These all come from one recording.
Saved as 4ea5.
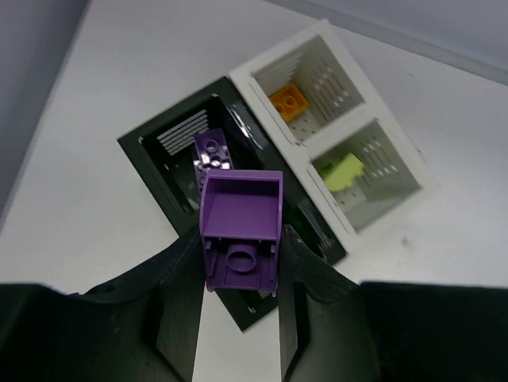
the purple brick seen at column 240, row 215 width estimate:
3.1 cm
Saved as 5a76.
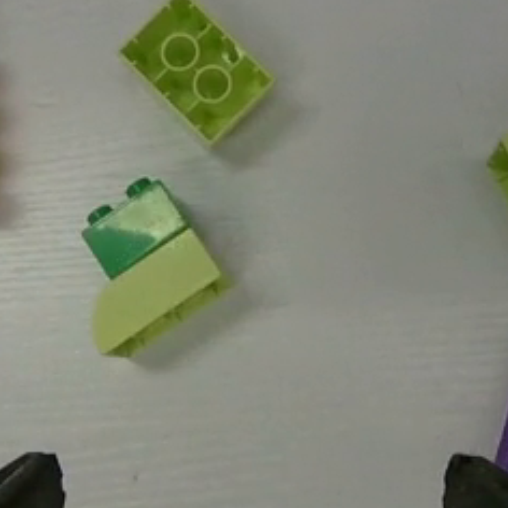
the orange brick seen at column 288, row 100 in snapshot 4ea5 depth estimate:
35.8 cm
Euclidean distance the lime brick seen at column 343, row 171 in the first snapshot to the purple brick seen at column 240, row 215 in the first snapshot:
21.8 cm
